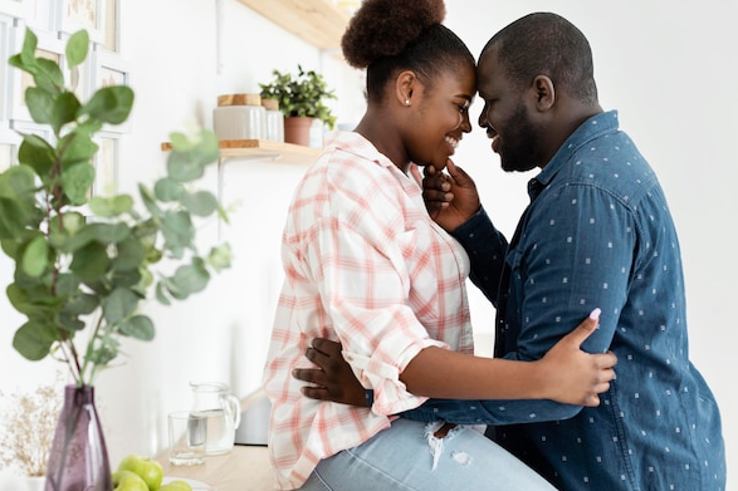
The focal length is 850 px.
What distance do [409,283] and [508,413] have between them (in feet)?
0.87

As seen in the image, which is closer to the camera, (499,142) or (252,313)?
(499,142)

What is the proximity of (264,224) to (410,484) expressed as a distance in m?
1.29

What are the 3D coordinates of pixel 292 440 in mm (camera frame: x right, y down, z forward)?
(-128, 325, 1418)

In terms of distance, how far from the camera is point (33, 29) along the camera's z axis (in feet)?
4.17

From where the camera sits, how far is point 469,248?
1.74m

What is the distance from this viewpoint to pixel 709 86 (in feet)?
11.4

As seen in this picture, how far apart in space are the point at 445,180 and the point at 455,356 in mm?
563

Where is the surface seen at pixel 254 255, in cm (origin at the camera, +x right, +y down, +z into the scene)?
(-32, 3, 239)

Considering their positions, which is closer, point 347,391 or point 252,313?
point 347,391

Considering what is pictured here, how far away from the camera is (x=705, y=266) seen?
3465 mm

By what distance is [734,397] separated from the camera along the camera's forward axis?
345 cm

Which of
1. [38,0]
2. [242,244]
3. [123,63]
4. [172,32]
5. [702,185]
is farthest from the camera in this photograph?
[702,185]

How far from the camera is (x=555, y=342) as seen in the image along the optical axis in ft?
4.29

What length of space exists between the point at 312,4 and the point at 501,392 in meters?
1.37

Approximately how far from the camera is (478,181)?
3705 mm

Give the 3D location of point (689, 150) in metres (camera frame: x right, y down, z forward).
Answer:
(1.32, -0.39, 3.50)

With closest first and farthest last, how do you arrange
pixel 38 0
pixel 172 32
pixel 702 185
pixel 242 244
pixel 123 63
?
1. pixel 38 0
2. pixel 123 63
3. pixel 172 32
4. pixel 242 244
5. pixel 702 185

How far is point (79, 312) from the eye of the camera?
35.0 inches

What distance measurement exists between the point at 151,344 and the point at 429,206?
25.3 inches

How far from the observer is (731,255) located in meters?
3.45

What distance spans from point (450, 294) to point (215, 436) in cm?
65
